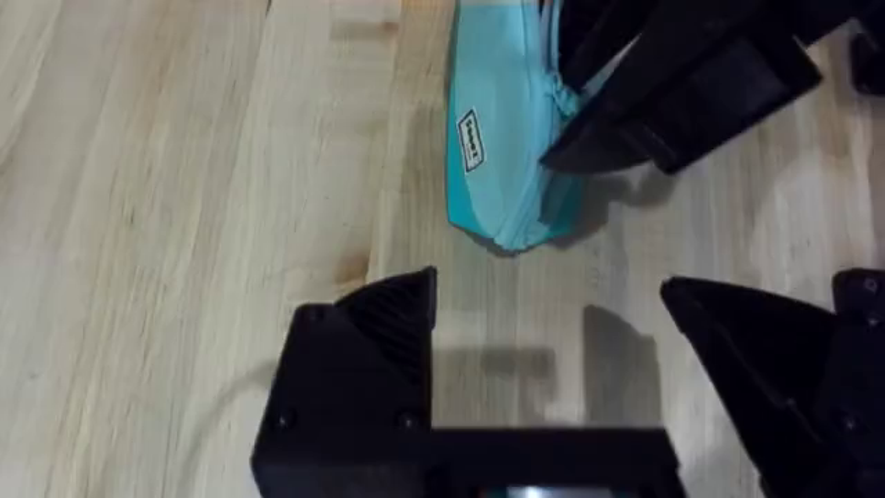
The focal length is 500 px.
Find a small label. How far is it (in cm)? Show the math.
Location: (468, 125)
Edge pixels: (466, 113), (476, 168)
Apparent size = √((476 - 466)² + (168 - 113)²) = 56 px
Real size ≈ 3.4 cm
Distance = focal length · real size / apparent size = 500 · 3.4 / 56 = 30.4 cm
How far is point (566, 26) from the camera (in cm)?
23.8
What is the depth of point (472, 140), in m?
0.289
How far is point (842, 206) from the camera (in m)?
0.330
